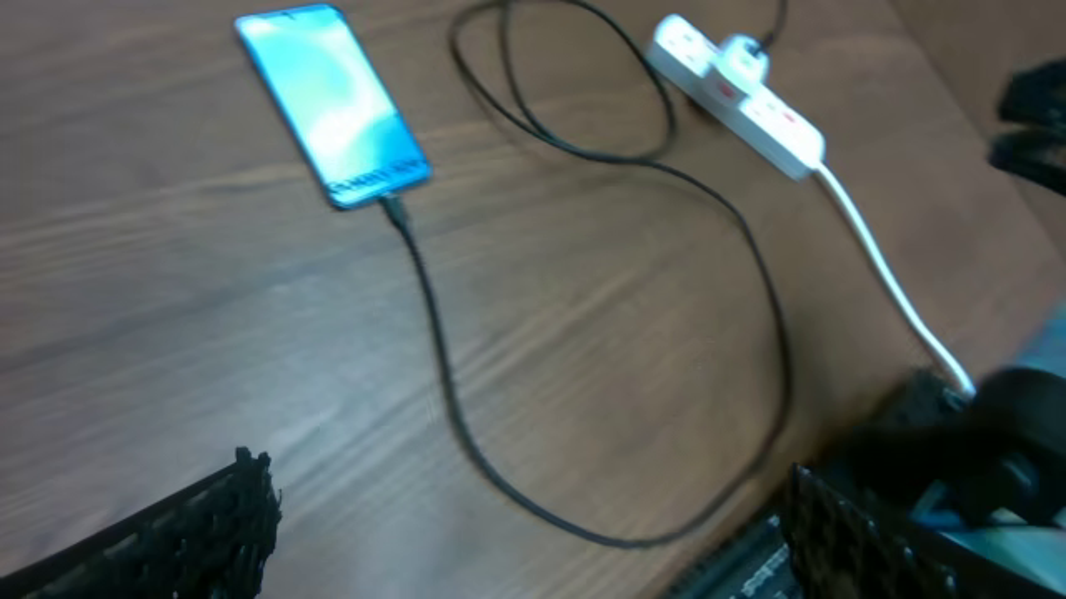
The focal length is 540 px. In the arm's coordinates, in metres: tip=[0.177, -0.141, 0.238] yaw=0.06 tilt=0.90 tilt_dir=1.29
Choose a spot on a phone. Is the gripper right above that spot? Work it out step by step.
Phone: pixel (363, 155)
Where the gripper would land: (363, 505)
Offset right in the image: about -0.027 m
Offset up in the image: about 0.226 m
Image right, in the arm's axes = (cos(yaw), sin(yaw)) = (cos(0.06), sin(0.06)) = (0.998, 0.060)
Image up, in the arm's axes = (-sin(yaw), cos(yaw)) = (-0.060, 0.998)
Move = offset right * image right + offset up * image up = -0.027 * (0.998, 0.060) + 0.226 * (-0.060, 0.998) = (-0.041, 0.224) m
New position = tip + move = (0.177, -0.141) + (-0.041, 0.224) = (0.136, 0.083) m
Distance to move = sqrt((-0.041)^2 + 0.224^2) = 0.228 m
Lined up (within 0.02 m)? 0.228 >= 0.02, so no
